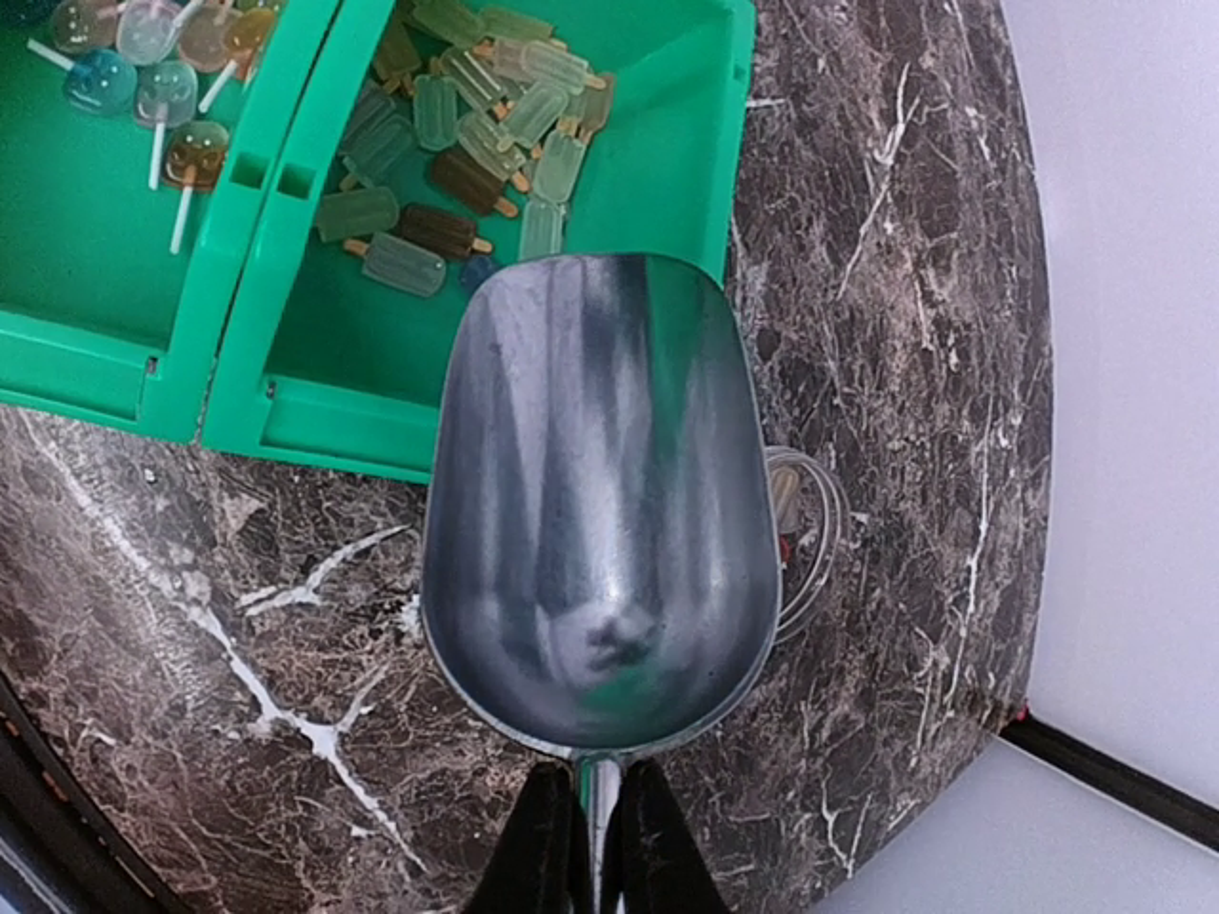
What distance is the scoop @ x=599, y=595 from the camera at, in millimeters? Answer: It's 93 millimeters away.
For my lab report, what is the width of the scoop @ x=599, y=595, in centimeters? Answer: 5.5 centimeters or so.
